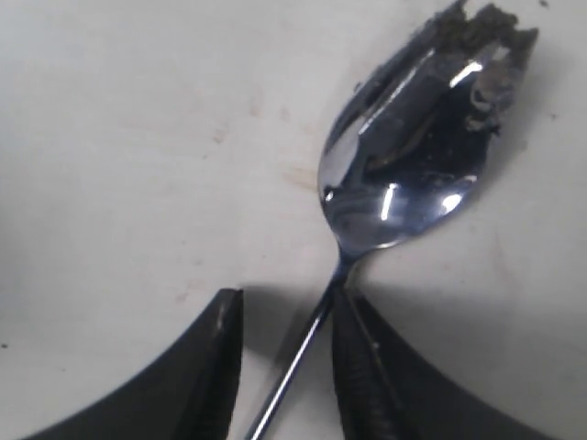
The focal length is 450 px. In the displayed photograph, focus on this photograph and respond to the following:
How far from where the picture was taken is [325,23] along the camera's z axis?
0.102 metres

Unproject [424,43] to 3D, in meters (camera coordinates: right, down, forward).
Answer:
(0.027, -0.032, 0.093)

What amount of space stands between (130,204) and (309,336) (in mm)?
58

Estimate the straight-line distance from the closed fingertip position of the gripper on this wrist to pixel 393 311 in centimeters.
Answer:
2.8

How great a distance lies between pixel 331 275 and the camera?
0.392 ft

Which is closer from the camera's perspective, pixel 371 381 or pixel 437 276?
pixel 371 381

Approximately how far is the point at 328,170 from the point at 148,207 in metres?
0.047

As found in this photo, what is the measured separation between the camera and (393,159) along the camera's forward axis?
9.9cm

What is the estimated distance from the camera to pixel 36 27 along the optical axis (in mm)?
102

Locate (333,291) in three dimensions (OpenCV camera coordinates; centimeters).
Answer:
(1.1, 2.4, 11.7)

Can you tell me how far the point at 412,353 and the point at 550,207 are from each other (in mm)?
58

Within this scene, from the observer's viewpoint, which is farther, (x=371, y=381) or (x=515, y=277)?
(x=515, y=277)

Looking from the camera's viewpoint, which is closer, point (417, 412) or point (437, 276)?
point (417, 412)

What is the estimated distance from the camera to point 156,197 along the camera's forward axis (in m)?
0.114

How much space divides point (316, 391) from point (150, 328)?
0.165ft

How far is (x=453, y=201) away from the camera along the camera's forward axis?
103mm

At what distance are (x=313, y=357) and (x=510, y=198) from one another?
67 mm

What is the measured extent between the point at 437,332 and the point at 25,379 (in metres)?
0.116

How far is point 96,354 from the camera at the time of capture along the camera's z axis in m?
0.126

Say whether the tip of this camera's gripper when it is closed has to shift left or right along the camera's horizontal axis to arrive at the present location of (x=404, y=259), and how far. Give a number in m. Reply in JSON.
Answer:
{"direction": "right", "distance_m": 0.030}

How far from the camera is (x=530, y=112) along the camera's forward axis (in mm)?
107

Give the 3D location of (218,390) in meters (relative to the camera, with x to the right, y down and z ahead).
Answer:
(-0.014, 0.036, 0.086)

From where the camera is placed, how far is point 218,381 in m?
0.085

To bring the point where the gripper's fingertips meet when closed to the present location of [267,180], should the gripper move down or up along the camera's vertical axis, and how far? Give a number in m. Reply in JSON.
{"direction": "up", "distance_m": 0.037}

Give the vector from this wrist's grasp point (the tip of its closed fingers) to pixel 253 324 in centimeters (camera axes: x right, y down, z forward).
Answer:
(-1.0, 0.2, 0.3)
